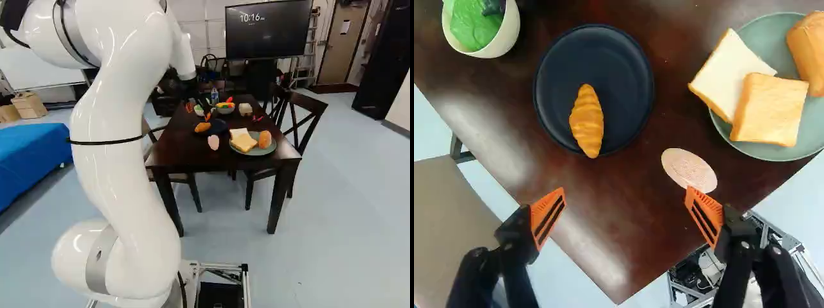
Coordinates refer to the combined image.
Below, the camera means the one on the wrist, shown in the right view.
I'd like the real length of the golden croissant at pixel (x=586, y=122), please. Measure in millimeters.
140

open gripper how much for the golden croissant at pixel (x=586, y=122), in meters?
0.065

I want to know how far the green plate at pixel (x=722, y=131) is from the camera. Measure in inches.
11.3

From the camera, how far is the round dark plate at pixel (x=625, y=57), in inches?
12.0

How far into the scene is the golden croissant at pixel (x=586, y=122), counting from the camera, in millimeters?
286

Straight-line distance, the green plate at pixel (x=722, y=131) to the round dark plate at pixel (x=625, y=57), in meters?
0.237

